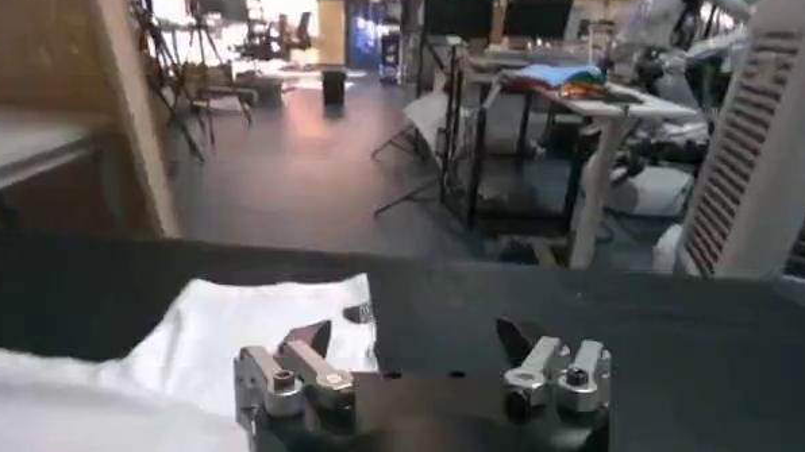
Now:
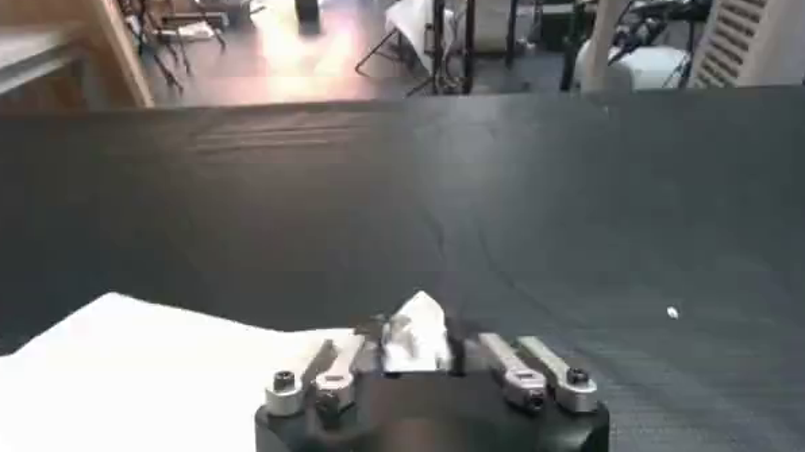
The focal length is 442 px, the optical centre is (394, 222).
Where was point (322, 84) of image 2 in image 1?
[337, 169]
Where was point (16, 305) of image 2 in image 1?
out of view
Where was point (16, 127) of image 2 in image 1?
[2, 253]
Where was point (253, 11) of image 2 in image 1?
[283, 91]
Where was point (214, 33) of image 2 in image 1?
[242, 108]
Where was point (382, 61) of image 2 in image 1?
[397, 152]
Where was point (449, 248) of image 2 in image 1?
out of view
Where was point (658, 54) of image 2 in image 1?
[665, 173]
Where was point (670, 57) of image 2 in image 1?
[676, 178]
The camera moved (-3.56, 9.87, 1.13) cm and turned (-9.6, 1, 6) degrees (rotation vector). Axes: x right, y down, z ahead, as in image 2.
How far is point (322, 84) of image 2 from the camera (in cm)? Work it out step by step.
In image 1: (337, 169)
Lens distortion: small
Corrected for the turn = (337, 169) rotated by (9.6, -1, -6) degrees = (318, 99)
Shift in y = 99 - 84 = 15 px
Pixels from centre = 99 - 222 = -123 px
Depth = (focal length · move down - pixels from centre · move ahead) / shift = (442 · 9.87 - (-123) · 1.13) / 15 = (4362.54 - (-138.99)) / 15 = 4501.53 / 15 = 300.1 cm
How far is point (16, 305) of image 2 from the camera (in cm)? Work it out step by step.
In image 1: out of view, so can't triangulate
Depth by eye ≈ 24.4 cm
